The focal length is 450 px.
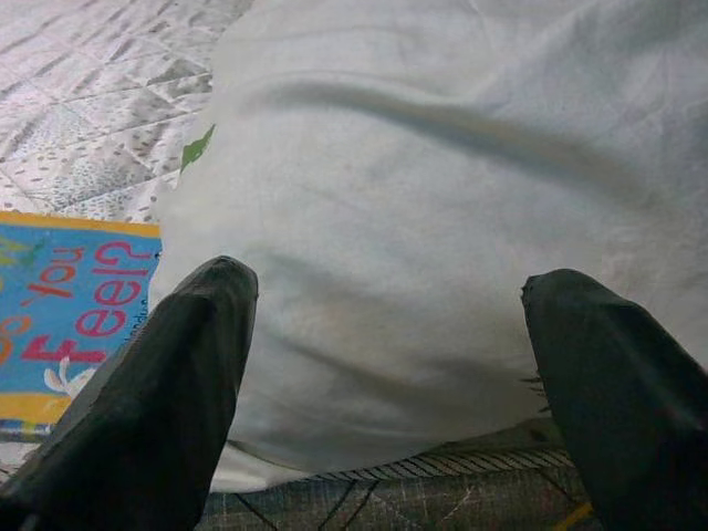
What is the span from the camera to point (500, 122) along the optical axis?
139mm

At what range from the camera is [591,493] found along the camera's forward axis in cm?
7.7

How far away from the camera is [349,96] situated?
0.172 m

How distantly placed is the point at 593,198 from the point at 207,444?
0.122m

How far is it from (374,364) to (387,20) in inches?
5.86

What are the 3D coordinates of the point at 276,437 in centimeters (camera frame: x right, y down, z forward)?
(-3.2, 7.1, 18.0)

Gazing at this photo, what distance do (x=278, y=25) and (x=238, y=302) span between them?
234 millimetres

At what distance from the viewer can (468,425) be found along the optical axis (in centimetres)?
17.1

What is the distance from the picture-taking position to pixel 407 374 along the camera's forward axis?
15.3cm

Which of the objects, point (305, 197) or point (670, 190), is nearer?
point (670, 190)

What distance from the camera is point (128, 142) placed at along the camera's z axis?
449 millimetres

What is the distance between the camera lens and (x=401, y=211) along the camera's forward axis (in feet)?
0.489

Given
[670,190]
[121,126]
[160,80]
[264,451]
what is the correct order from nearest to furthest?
[670,190]
[264,451]
[121,126]
[160,80]

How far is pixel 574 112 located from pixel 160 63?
2.051 feet

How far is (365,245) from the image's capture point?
0.150 metres

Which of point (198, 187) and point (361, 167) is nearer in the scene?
point (361, 167)

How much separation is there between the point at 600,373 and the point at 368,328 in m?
0.087

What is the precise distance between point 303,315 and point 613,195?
4.13 inches

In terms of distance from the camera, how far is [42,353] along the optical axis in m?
0.256

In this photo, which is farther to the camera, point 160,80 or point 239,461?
point 160,80

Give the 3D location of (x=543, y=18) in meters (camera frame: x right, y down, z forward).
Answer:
(0.063, -0.082, 0.151)

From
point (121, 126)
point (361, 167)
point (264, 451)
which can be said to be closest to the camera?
point (361, 167)

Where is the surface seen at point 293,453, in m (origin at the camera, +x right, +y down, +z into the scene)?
(-0.025, 0.079, 0.184)
